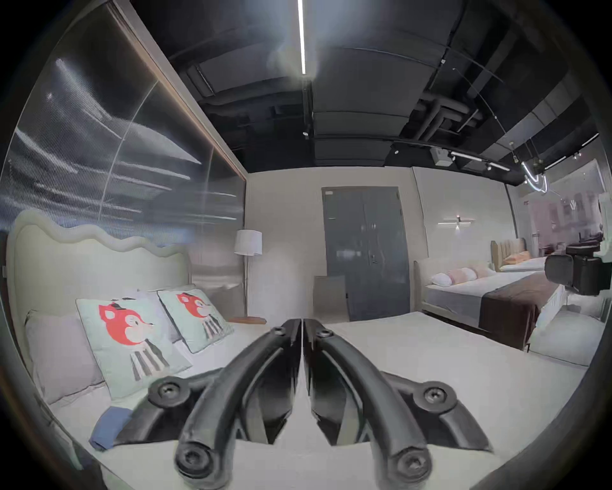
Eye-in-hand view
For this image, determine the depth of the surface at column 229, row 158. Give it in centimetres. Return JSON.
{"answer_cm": 240.0}
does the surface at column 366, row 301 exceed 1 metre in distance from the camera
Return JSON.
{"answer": true}
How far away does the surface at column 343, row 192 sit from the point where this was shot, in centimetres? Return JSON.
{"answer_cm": 305.0}
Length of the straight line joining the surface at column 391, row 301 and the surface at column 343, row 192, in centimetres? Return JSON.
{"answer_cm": 206.8}
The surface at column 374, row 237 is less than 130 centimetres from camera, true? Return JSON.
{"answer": false}
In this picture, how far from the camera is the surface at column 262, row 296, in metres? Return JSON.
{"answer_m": 2.783}
